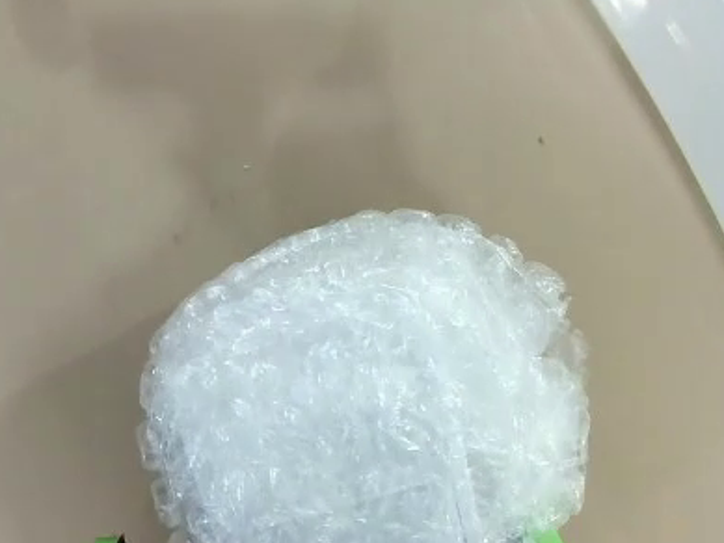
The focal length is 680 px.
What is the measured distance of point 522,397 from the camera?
0.115m

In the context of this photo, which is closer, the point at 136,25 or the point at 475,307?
the point at 475,307

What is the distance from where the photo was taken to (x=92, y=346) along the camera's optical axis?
170 mm

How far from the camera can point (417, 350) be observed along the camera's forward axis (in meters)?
0.108

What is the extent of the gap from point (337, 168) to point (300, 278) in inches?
3.03

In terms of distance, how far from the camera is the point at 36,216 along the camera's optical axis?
164 mm

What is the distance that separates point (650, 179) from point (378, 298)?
0.135 meters

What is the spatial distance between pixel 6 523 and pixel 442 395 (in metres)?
0.140

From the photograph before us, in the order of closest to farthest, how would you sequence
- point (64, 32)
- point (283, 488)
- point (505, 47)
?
point (283, 488)
point (64, 32)
point (505, 47)

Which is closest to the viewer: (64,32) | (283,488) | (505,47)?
(283,488)

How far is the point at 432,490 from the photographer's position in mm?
106

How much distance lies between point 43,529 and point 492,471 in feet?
0.441

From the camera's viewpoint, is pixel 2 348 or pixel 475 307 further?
pixel 2 348

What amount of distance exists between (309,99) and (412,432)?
104 millimetres

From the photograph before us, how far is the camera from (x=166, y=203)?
17.2 cm

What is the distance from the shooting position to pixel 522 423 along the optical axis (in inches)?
4.50

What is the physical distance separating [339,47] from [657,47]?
0.301ft

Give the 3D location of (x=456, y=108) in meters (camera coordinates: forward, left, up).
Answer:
(0.188, -0.027, 0.046)

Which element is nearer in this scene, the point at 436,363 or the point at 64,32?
the point at 436,363

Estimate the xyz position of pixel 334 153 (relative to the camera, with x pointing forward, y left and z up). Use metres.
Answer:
(0.181, 0.007, 0.032)

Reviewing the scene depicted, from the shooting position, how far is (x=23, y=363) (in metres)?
0.166

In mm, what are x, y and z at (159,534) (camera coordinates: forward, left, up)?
(178, 58, -75)

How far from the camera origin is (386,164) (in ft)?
0.606
